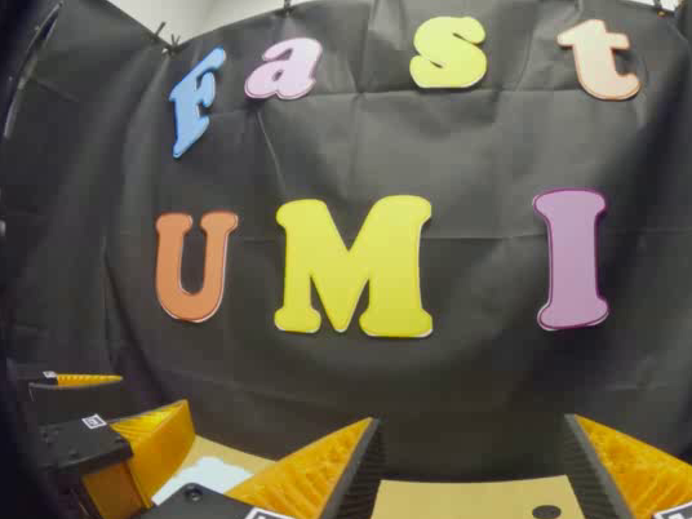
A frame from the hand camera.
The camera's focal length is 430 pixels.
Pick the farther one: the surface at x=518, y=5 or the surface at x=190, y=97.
surface at x=190, y=97
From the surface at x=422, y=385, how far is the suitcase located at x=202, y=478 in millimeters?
612
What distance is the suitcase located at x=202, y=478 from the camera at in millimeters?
856
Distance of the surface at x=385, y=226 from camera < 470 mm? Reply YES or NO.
NO
